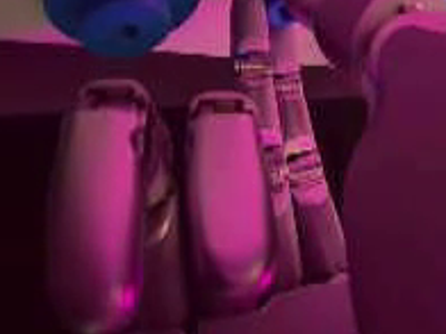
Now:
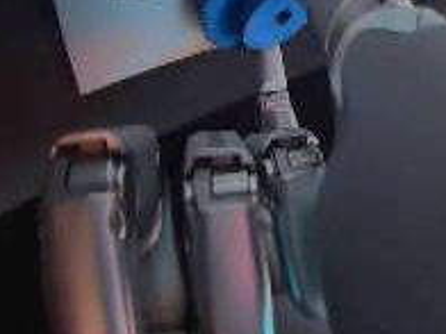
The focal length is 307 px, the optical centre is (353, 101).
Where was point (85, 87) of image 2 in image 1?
out of view
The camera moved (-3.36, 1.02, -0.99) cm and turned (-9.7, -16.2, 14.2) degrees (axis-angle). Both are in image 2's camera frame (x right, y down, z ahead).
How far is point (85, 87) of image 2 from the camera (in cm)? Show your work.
Match in image 1: out of view, so can't triangulate
Depth by eye: about 10.8 cm
